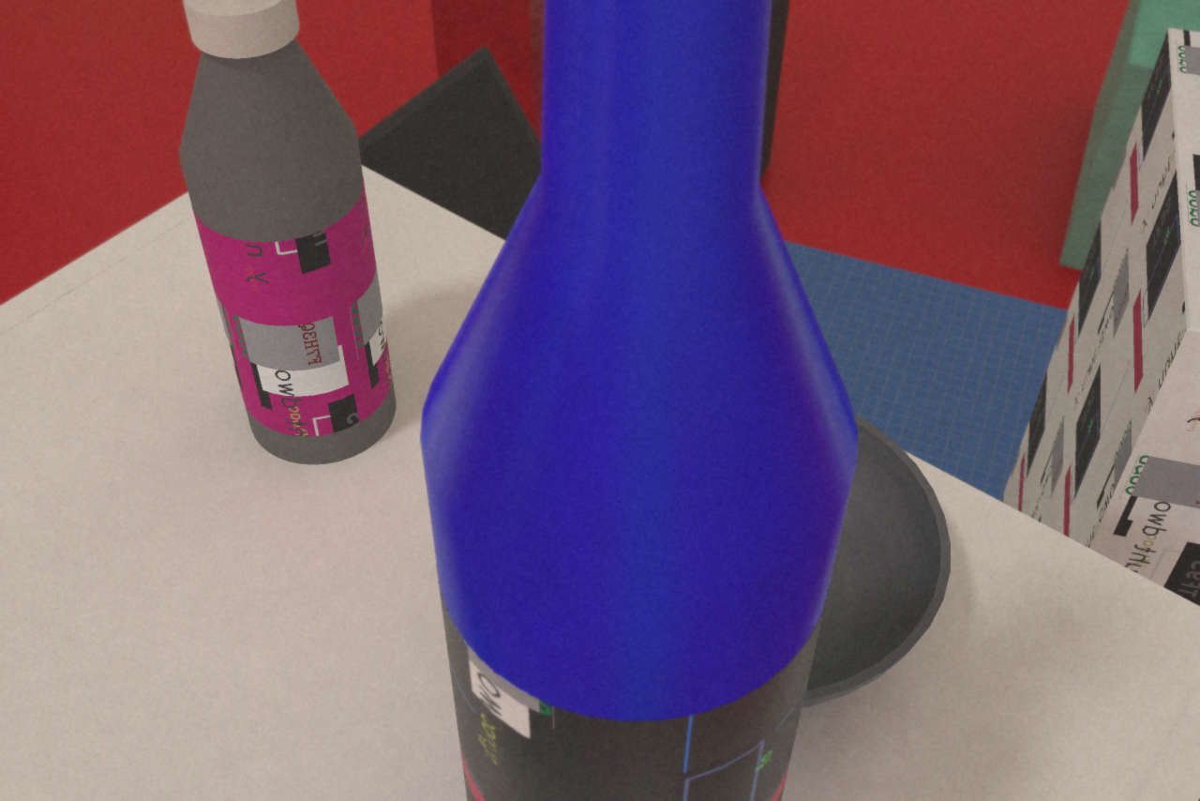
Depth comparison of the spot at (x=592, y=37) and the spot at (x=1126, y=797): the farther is the spot at (x=1126, y=797).
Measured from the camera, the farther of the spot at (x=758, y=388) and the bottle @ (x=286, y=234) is the bottle @ (x=286, y=234).
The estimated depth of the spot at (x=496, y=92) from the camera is 43.5 inches.
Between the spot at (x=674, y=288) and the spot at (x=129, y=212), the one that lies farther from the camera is the spot at (x=129, y=212).
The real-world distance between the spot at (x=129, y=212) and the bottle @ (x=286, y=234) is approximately 79.1 inches.
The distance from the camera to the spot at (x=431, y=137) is 41.5 inches.
